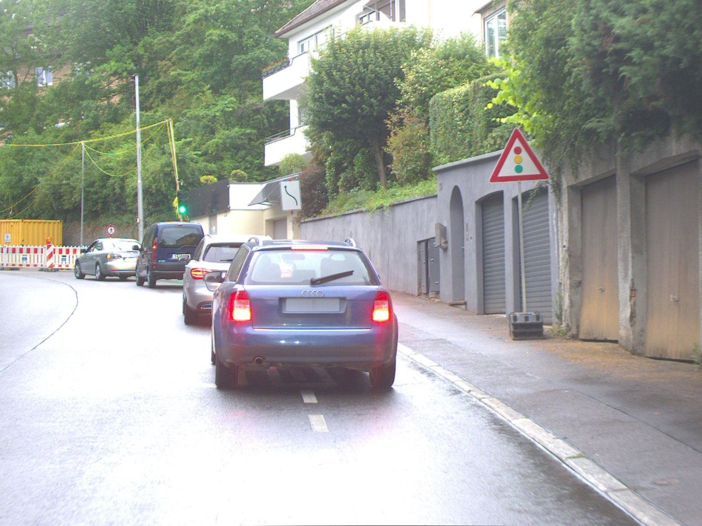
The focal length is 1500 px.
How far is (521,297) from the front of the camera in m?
23.8

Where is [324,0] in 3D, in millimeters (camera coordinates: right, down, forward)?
(-1281, -12451, 71629)

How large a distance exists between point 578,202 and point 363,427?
9222mm

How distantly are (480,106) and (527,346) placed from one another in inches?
490

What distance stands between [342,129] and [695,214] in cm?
2577

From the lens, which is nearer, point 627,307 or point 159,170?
point 627,307

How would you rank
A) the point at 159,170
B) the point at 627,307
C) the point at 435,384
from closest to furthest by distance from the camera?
1. the point at 435,384
2. the point at 627,307
3. the point at 159,170

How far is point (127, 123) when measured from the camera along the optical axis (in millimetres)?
74815

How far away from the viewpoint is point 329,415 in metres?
12.8

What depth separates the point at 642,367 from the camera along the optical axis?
625 inches

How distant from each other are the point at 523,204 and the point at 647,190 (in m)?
6.43

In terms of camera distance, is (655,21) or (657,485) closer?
(657,485)

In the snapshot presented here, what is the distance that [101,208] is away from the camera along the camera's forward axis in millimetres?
72076

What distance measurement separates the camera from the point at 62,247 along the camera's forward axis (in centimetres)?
6437

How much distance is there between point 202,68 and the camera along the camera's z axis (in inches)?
2837

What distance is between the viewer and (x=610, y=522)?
808 cm

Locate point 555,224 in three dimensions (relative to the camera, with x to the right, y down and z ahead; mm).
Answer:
(3023, -570, 22215)

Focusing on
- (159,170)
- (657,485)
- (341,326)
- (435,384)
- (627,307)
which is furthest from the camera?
(159,170)

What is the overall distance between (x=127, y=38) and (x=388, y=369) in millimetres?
68548

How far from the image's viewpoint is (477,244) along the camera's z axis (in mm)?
27064

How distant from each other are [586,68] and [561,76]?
201cm

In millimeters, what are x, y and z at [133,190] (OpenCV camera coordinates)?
(-9944, -3320, 68902)
